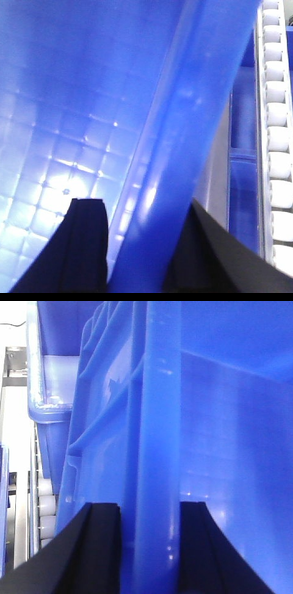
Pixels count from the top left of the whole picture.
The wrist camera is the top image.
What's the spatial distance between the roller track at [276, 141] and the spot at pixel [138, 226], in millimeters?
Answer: 335 mm
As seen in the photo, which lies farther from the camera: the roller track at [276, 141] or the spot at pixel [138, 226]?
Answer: The roller track at [276, 141]
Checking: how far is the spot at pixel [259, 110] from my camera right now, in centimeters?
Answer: 40.5 cm
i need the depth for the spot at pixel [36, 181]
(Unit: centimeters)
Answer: 25.1 cm
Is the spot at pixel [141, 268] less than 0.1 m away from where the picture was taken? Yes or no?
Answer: Yes
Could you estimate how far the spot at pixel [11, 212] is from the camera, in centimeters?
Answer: 25.1 cm
